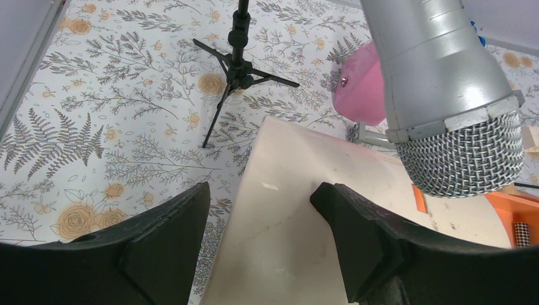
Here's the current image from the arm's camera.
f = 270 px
For alignment with the silver microphone, what lateral step should the arm take in millimeters?
Answer:
right: 68 millimetres
